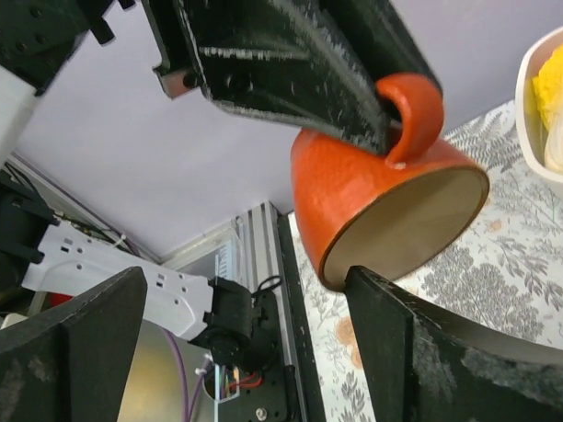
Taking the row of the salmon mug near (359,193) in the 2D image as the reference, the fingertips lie below it.
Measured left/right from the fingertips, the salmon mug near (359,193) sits 3.4 cm right.
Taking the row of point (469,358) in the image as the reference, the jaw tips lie above it.
